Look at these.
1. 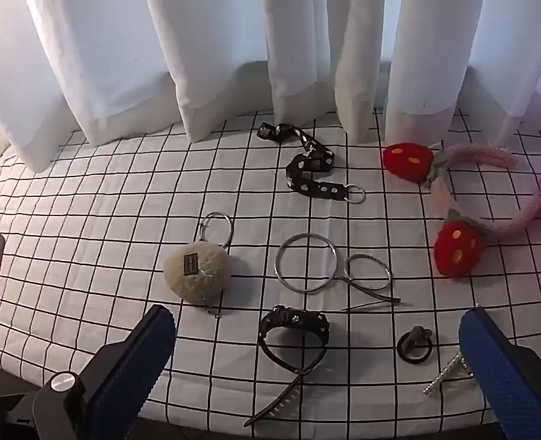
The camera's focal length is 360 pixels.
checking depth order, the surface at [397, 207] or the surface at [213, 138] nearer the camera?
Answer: surface at [397, 207]
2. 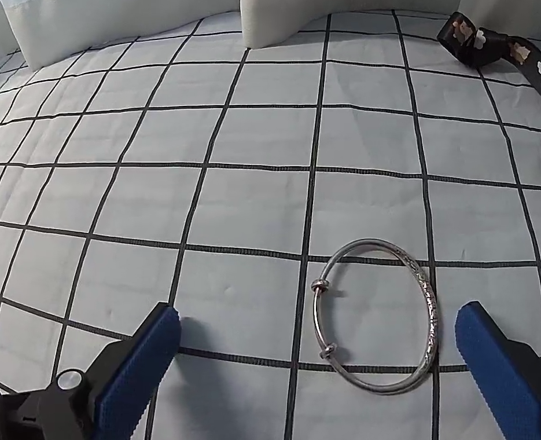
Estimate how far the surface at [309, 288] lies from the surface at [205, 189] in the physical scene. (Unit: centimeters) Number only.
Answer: 5.9
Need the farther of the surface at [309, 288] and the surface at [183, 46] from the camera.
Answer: surface at [183, 46]
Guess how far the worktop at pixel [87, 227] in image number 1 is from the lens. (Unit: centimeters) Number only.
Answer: 46.8
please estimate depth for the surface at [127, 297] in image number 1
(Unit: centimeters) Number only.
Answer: 40.1
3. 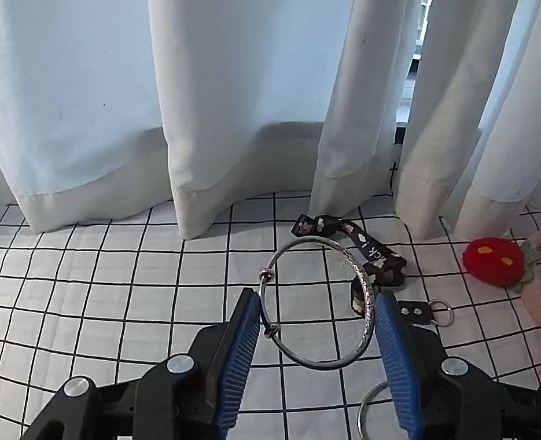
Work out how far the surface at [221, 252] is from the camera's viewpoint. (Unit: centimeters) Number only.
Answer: 34.3
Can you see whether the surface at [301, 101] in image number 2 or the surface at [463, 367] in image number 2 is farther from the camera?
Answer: surface at [301, 101] in image number 2
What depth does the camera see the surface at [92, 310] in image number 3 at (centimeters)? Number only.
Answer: 29.9
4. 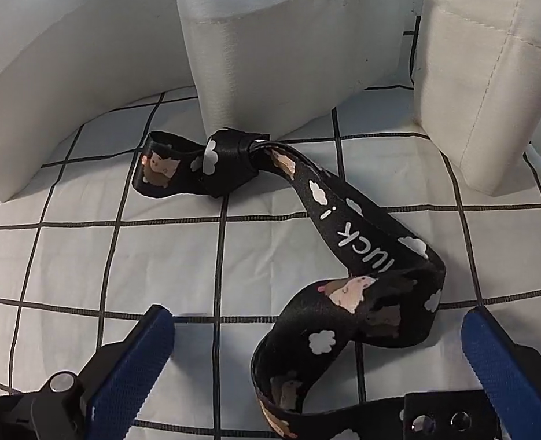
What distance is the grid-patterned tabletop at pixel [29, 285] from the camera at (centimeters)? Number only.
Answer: 12.9
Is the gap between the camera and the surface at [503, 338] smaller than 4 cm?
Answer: no
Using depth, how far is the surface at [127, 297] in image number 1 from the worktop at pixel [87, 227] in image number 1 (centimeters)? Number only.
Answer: 13.9
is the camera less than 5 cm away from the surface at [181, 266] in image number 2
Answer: no
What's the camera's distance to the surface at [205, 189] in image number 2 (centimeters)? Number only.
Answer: 14.5
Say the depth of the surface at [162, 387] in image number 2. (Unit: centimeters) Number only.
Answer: 10.7
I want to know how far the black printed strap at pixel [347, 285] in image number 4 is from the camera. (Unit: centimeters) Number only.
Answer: 8.7
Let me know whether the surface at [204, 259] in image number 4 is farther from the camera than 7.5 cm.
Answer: yes
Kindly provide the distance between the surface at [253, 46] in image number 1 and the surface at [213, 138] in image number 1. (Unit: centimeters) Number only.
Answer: 14.7
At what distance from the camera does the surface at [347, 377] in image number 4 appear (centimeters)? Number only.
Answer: 10.1
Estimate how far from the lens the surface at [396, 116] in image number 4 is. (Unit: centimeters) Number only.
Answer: 15.1
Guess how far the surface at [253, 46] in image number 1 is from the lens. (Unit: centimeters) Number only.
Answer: 45.1
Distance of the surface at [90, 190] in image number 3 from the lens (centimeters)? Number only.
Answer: 33.4
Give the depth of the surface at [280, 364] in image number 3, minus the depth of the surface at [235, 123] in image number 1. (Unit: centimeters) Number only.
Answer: -26.4
